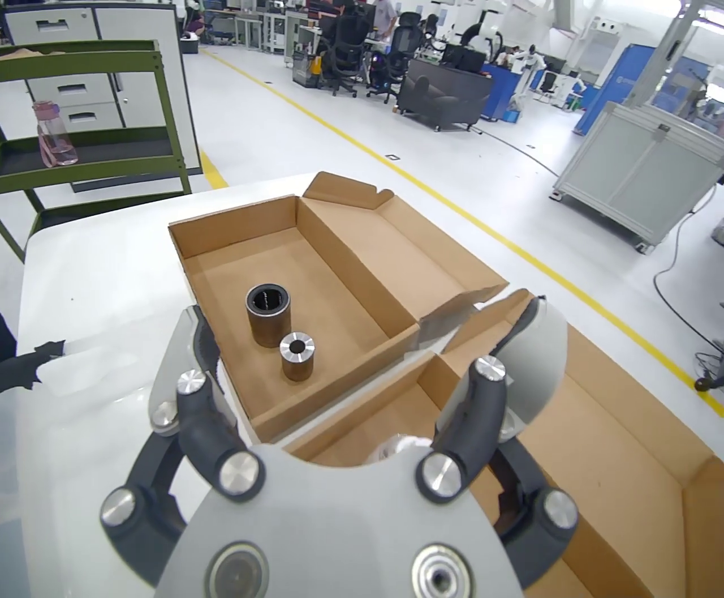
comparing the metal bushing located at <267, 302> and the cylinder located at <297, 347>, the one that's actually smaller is the cylinder.
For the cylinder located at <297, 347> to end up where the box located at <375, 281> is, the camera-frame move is 3.7 inches to the right, 3.1 inches up and 2.3 inches forward.
